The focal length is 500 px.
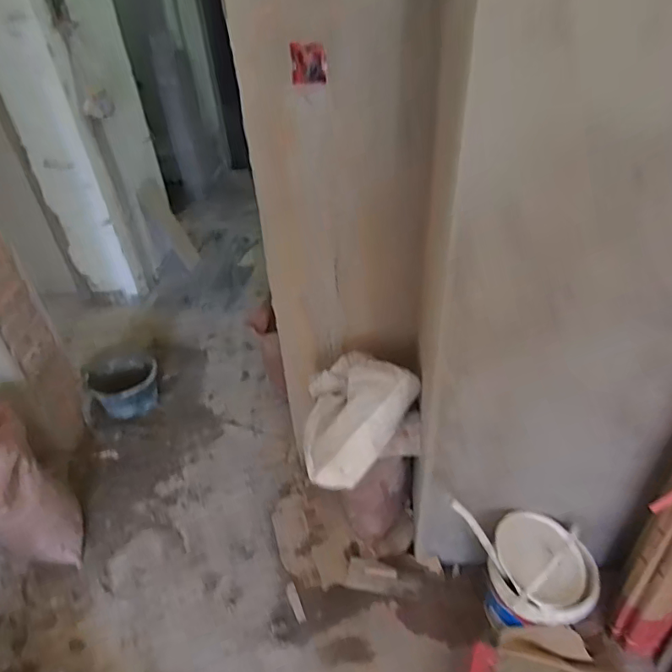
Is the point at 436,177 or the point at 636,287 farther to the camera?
the point at 436,177

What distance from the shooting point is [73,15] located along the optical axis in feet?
6.852

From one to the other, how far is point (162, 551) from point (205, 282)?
1.448 meters

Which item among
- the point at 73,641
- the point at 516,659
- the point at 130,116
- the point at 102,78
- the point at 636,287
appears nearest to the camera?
the point at 636,287

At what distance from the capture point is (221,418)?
1956 mm

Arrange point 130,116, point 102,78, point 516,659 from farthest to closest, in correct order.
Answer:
point 130,116
point 102,78
point 516,659

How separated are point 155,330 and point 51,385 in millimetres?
702

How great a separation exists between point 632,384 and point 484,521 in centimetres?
47.3

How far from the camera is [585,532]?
113.6cm

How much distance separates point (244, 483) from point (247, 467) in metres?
0.071

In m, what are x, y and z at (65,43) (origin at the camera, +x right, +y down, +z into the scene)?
(-0.973, -1.027, 2.045)

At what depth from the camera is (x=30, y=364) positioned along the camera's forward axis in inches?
64.50

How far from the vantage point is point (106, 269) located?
244.7 cm

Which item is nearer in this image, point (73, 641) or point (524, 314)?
point (524, 314)

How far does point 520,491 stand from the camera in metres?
1.156

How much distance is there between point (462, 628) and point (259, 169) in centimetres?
128.1

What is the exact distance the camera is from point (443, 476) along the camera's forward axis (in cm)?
118.7

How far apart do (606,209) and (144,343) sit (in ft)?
6.549

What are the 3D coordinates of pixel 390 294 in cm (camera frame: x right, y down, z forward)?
(14.7, -9.4, 132.6)

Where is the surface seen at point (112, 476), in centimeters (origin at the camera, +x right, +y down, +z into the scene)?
(-79.2, 51.1, 174.3)

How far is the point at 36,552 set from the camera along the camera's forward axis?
1.394 m

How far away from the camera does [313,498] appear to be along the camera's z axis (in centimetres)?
163.2

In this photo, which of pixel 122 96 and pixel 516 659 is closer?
pixel 516 659
